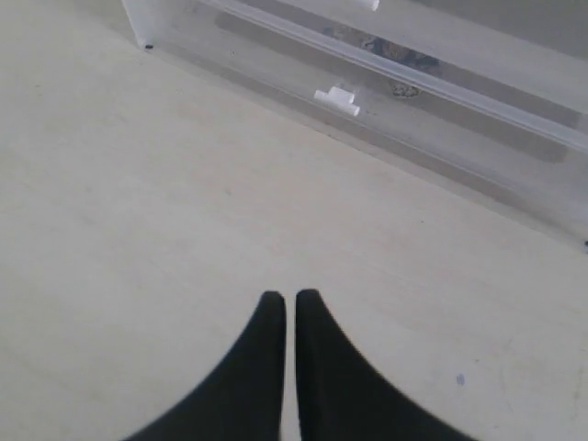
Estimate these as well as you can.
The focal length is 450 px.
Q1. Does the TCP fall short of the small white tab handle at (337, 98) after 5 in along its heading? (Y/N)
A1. Y

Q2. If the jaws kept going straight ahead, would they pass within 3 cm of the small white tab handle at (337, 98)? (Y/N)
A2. N

